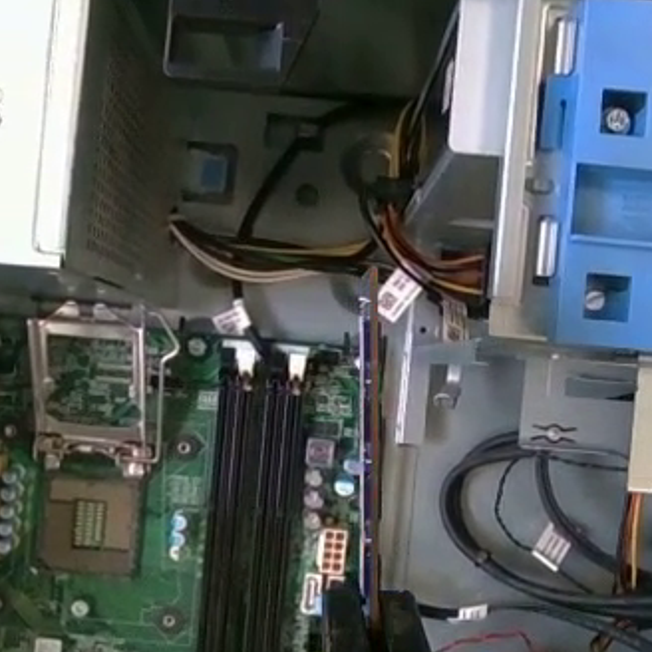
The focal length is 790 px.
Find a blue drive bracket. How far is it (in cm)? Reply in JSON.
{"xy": [639, 130], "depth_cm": 18.4}
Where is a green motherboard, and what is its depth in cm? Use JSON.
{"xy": [2, 573], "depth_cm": 33.6}
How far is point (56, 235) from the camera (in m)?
0.19
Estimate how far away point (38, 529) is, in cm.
33.2
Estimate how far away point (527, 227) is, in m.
0.19
